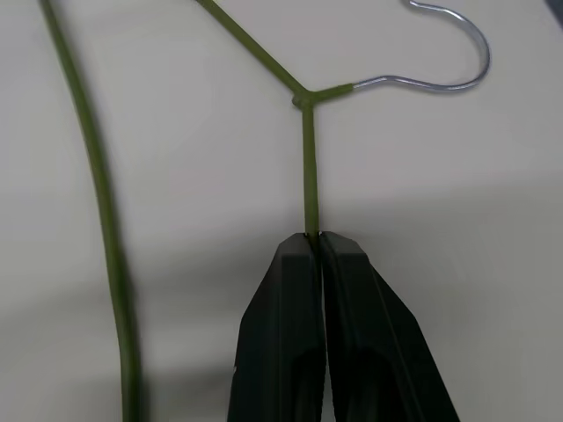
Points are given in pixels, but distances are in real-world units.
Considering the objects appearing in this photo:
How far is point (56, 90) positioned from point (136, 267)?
7.0 centimetres

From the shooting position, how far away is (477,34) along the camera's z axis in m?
0.130

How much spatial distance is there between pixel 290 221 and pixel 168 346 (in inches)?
1.91

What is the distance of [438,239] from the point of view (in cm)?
10.6

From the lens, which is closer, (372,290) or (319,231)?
(372,290)

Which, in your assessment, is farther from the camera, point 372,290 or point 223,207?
point 223,207

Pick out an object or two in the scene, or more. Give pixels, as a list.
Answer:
- hanger [307, 167]

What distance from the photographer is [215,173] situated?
0.359 feet

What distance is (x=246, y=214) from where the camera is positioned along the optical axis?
0.105m

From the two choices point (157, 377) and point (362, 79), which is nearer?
point (157, 377)

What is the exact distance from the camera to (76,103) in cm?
11.6

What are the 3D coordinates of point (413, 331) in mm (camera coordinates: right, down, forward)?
(25, 22, 64)

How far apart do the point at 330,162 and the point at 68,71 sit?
95 millimetres

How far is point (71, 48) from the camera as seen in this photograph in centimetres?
12.5

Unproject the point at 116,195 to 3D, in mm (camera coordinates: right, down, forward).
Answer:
(-50, -5, 107)

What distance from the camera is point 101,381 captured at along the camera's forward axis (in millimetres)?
88

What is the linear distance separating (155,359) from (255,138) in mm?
71

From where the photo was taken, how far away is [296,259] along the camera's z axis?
0.247ft
